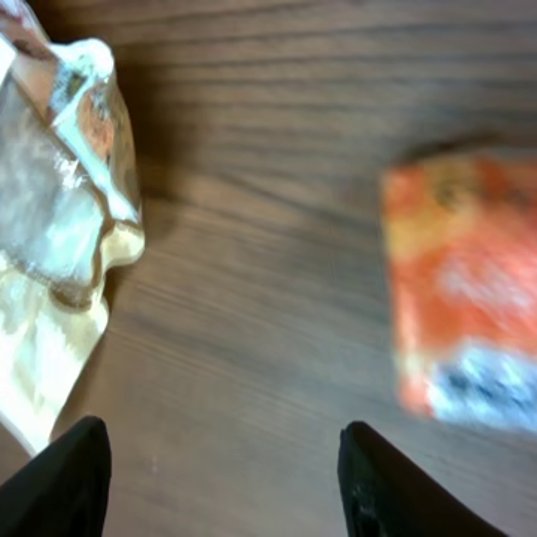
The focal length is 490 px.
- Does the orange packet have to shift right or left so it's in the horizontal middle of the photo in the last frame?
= left
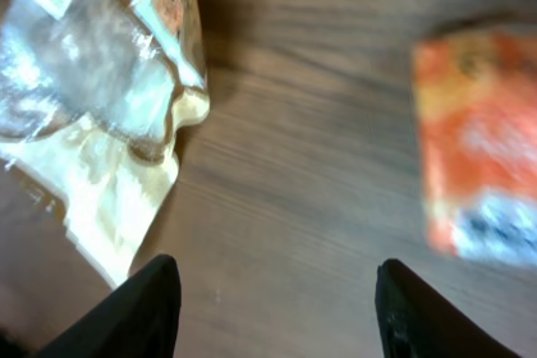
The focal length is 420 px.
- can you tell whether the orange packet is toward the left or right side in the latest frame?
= right
